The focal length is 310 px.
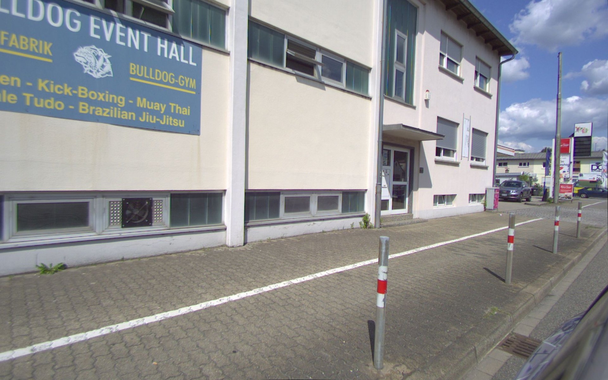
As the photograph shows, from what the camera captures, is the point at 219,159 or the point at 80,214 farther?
the point at 219,159

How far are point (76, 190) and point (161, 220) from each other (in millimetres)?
1218

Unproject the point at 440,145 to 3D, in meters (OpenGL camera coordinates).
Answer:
(5.18, 1.45, -11.56)

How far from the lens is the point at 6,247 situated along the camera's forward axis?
12.6 feet

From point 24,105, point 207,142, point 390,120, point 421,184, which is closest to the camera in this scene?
point 24,105

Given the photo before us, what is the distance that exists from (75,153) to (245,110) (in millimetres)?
2840

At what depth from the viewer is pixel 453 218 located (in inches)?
445

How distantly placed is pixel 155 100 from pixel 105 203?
1672 mm

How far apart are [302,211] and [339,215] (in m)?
1.18

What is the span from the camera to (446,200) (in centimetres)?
1224

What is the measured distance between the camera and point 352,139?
8.11m

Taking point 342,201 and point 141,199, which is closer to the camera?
point 141,199

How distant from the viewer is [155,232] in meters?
4.99

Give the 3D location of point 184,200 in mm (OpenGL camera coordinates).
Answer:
(-1966, -236, -5369)

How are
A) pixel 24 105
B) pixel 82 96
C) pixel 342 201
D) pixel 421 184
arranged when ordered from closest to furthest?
pixel 24 105 → pixel 82 96 → pixel 342 201 → pixel 421 184

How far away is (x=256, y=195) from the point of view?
20.7 feet

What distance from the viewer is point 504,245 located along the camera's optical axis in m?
6.91

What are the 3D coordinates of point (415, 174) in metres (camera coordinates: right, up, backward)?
(3.81, 0.38, -10.37)

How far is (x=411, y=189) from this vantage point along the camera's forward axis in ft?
34.0

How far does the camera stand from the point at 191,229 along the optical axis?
17.6 feet

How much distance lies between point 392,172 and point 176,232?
6.73 meters

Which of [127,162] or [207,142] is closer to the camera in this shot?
[127,162]

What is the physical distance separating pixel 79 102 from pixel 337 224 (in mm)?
5695
